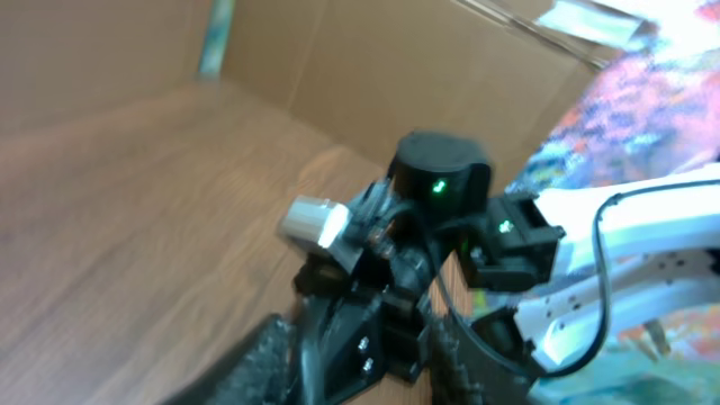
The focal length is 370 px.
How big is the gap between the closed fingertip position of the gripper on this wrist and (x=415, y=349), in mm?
156

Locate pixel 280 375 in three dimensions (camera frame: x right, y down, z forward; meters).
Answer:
(-0.017, 0.037, 0.078)

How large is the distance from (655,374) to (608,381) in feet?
0.430

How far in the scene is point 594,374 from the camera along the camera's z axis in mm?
1168

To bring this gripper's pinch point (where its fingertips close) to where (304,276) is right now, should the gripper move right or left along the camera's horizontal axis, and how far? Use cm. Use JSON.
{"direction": "left", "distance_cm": 3.9}

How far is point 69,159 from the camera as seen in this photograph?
1.827ft

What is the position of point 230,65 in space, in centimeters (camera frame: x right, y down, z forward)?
(-34.7, -36.3, 96.4)

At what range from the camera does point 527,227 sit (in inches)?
11.67

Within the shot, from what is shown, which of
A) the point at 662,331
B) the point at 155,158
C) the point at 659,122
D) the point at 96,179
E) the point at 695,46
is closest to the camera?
the point at 96,179

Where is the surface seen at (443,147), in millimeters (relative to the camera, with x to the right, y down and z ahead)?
(60, -40, 266)

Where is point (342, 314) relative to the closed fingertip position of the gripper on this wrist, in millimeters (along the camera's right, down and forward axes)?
(-10, 34, 128)

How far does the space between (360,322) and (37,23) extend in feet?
2.062

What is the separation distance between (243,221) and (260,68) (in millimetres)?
507

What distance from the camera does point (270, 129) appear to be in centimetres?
87.6

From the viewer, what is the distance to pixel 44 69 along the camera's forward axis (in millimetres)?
547

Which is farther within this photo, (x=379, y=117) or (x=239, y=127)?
(x=379, y=117)

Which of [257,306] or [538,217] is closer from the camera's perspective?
[538,217]

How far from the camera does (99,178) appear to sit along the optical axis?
55.6 centimetres

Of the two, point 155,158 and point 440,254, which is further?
point 155,158

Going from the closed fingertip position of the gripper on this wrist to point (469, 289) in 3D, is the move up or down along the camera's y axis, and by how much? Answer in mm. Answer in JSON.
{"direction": "down", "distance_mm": 37}

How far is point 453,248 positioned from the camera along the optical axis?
30.6 cm

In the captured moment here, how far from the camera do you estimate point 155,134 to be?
2.255 feet

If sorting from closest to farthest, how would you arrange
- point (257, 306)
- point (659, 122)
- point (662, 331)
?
point (257, 306) → point (659, 122) → point (662, 331)

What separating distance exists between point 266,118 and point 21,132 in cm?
46.5

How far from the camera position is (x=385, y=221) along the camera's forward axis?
0.732 feet

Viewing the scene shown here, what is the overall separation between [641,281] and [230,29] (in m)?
0.974

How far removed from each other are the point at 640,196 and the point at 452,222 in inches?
6.85
